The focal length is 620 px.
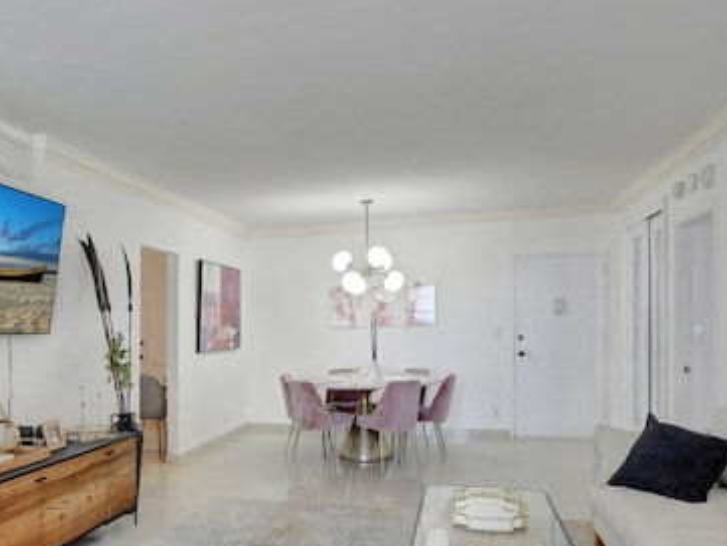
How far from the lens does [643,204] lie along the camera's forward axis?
6.04 m

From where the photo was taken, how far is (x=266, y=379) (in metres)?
7.39

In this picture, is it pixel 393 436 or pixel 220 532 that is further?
pixel 393 436

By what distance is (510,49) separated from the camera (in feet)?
9.77

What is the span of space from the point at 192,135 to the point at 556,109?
2.16 meters

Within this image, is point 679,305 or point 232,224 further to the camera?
point 232,224

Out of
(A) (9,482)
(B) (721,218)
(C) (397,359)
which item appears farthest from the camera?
(C) (397,359)

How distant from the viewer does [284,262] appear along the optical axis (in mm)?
7488

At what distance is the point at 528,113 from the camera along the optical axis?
12.6ft

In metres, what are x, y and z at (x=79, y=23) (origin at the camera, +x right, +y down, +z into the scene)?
(-1.15, -1.00, 2.43)

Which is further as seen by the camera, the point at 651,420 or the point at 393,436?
the point at 393,436

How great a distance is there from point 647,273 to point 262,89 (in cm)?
420

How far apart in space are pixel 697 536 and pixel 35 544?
2.87 meters

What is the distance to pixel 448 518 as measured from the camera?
107 inches

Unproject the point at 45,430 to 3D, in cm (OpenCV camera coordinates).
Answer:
(-176, 86, 312)

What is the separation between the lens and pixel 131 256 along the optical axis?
4752mm

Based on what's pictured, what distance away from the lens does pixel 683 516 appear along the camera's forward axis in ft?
8.74

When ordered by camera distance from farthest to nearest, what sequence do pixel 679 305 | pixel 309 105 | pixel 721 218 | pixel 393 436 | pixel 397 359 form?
pixel 397 359 → pixel 393 436 → pixel 679 305 → pixel 721 218 → pixel 309 105

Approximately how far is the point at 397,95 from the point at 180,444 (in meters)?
3.78

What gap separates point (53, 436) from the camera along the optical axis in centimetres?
315

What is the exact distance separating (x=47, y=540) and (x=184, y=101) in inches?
94.7

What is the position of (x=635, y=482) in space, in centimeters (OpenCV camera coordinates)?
(128, 102, 309)

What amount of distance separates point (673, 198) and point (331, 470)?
3453mm
